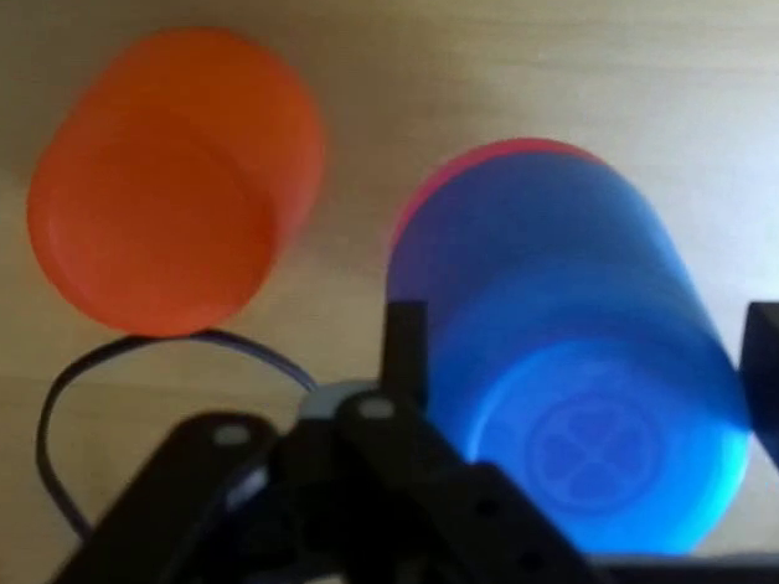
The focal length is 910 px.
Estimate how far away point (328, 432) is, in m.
0.124
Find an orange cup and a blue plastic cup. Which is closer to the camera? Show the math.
Orange cup: pixel (174, 190), depth ≈ 20.0 cm
Blue plastic cup: pixel (587, 394), depth ≈ 15.1 cm
Compare the depths: 15.1 < 20.0
Closer: blue plastic cup
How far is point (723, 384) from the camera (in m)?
0.153
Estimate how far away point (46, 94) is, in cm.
27.5
